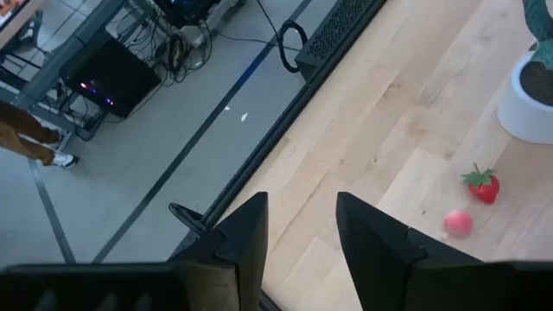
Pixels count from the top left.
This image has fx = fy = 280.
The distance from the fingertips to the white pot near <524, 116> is 37.0 centimetres.
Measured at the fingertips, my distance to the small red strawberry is 33.3 centimetres.
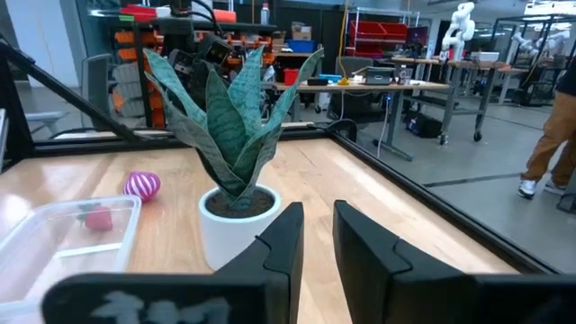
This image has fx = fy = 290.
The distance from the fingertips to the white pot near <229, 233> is 21.9 centimetres.
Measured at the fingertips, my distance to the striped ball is 42.5 centimetres.
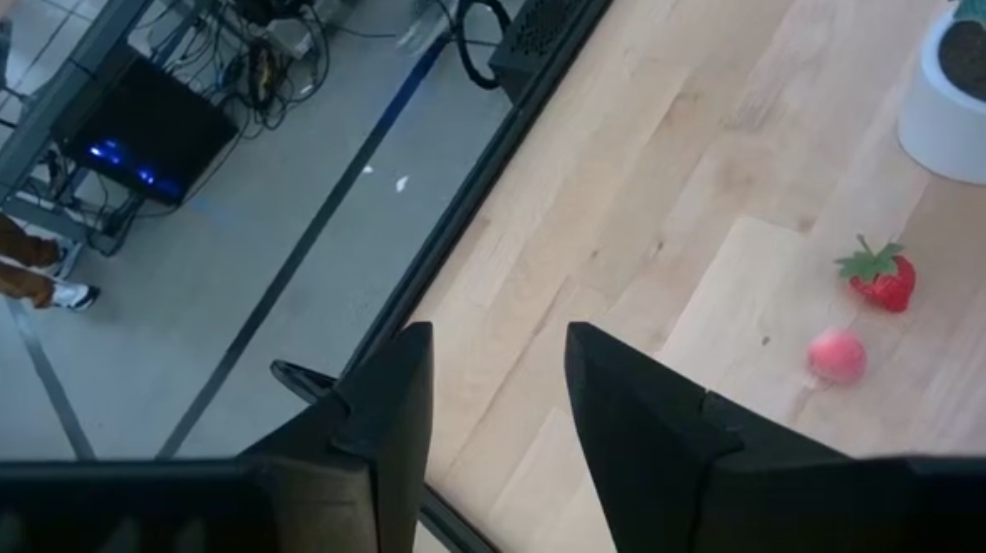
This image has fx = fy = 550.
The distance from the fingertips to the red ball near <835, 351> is 31.3 centimetres.
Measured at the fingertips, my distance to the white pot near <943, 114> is 36.9 centimetres.
